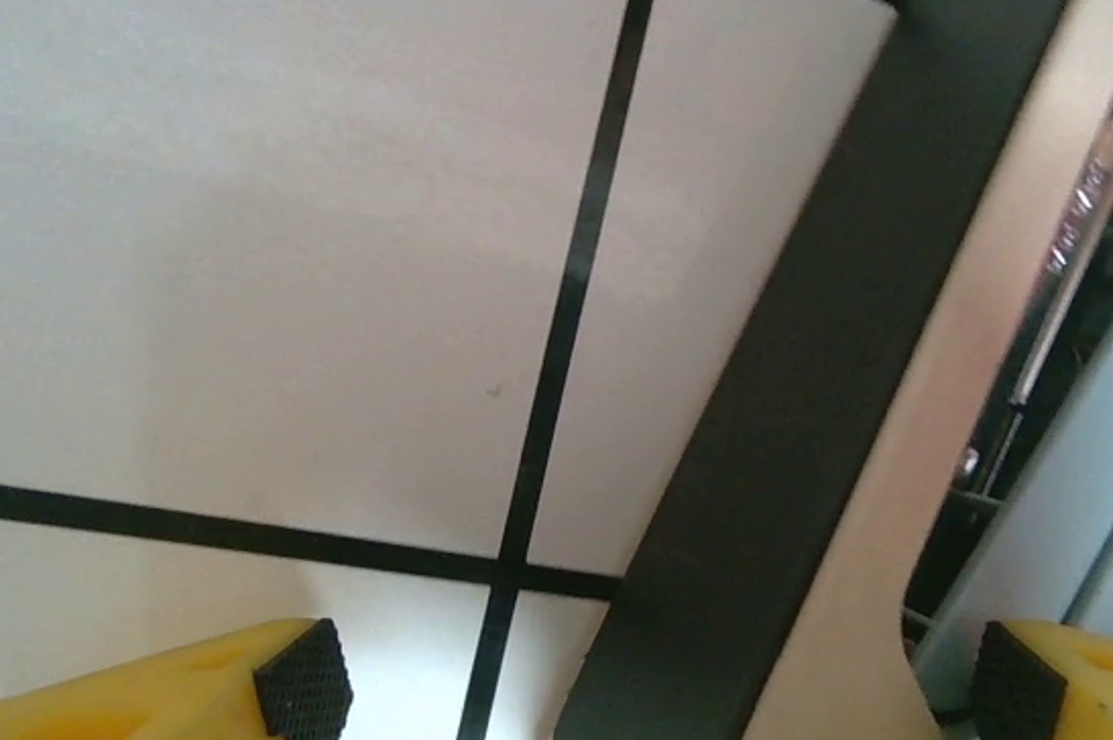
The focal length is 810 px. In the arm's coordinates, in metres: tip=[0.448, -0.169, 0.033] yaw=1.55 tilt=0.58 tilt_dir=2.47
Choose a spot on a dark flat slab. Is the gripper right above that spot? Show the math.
Dark flat slab: at (816, 401)
Where the gripper would land: (659, 659)
Error right in the image ≈ 0.016 m
Error up in the image ≈ 0.029 m
Image right, in the arm's axes = (cos(yaw), sin(yaw)) = (cos(1.55), sin(1.55)) = (0.021, 1.000)
Image up, in the arm's axes = (-sin(yaw), cos(yaw)) = (-1.000, 0.021)
Move = error right * image right + error up * image up = 0.016 * (0.021, 1.000) + 0.029 * (-1.000, 0.021) = (-0.029, 0.017) m
Target = tip + move = (0.448, -0.169) + (-0.029, 0.017) = (0.419, -0.152) m
Length of the move = sqrt((-0.029)^2 + 0.017^2) = 0.034 m
Lined up (within 0.02 m)? 0.034 >= 0.02, so no
